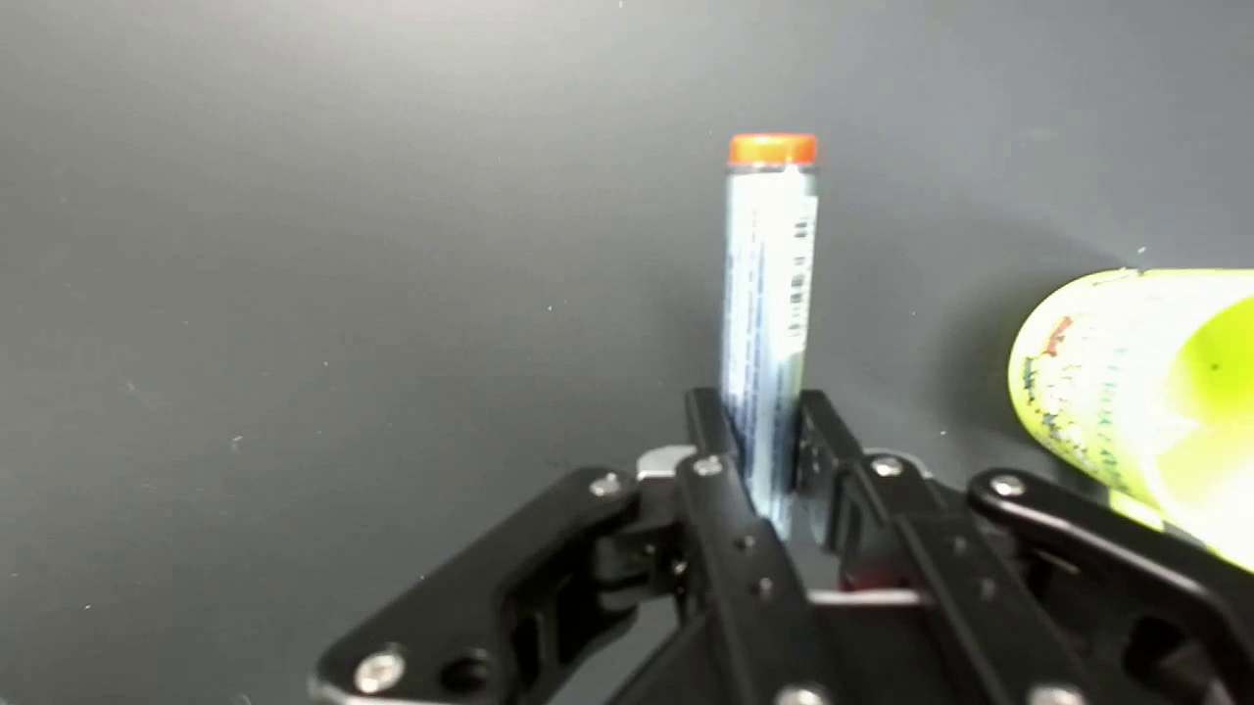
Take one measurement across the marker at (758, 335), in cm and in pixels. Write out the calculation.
Actual size ≈ 1.8 cm
Edges: (722, 334), (806, 337)
Apparent size = √((806 − 722)² + (337 − 334)²) = 84 px
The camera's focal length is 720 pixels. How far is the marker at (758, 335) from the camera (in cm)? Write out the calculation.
Depth = focal length × actual size ÷ apparent size = 720 × 1.8 ÷ 84 = 15.4 cm
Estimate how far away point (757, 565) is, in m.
0.09
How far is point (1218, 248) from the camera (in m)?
0.30
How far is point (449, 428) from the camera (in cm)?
34.0
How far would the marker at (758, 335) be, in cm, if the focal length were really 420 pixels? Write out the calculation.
Depth = focal length × actual size ÷ apparent size = 420 × 1.8 ÷ 84 = 9.0 cm
